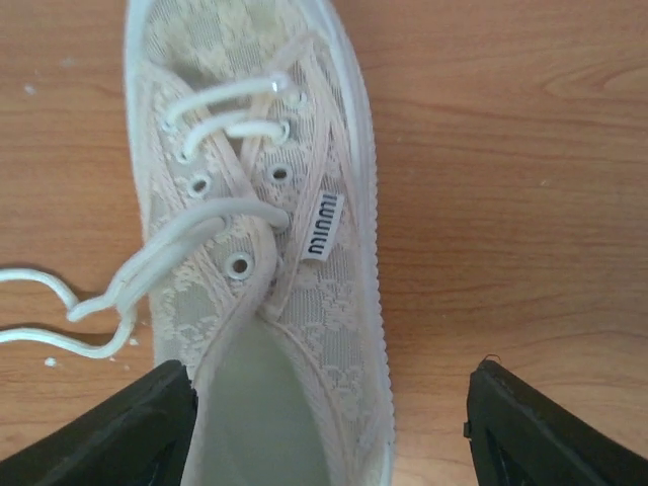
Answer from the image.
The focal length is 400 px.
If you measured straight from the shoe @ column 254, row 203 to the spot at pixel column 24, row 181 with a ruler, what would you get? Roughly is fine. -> 0.15 metres.
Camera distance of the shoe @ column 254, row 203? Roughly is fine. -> 0.12 metres.
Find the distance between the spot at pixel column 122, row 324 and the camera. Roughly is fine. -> 0.18 metres.
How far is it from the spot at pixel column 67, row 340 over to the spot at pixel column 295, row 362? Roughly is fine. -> 0.13 metres.
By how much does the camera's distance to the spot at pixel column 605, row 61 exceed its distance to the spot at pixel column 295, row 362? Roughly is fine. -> 0.07 metres.
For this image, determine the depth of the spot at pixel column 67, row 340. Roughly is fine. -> 0.18 metres.
